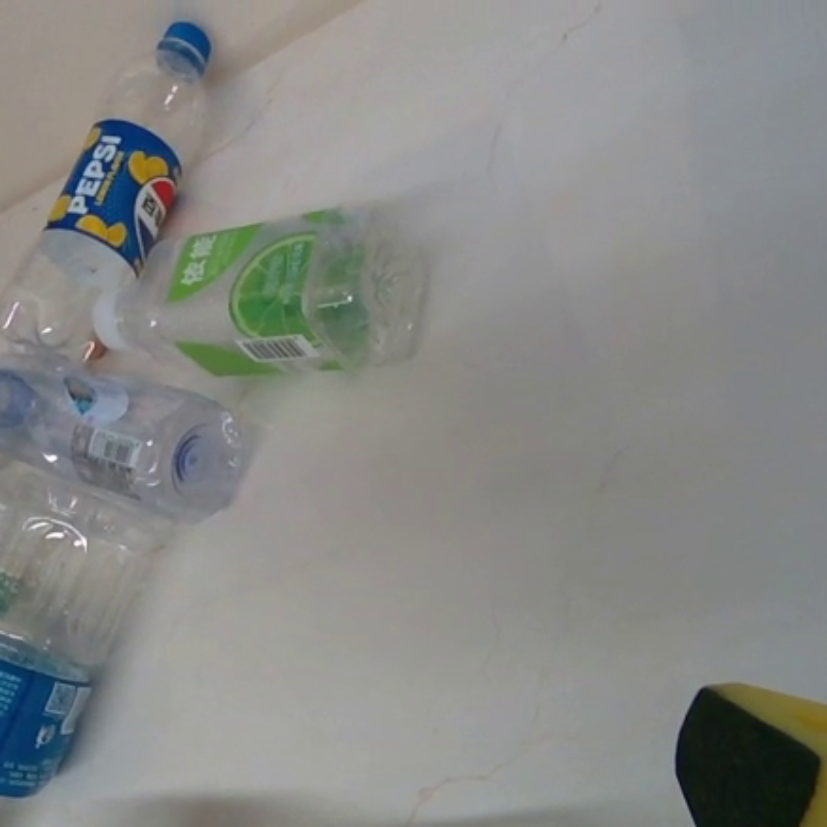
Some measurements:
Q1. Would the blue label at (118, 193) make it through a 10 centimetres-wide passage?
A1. Yes

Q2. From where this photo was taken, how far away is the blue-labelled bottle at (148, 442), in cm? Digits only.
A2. 29.8

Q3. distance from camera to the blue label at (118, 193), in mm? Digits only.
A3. 400

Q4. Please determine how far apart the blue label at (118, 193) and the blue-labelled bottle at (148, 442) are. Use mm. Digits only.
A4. 175

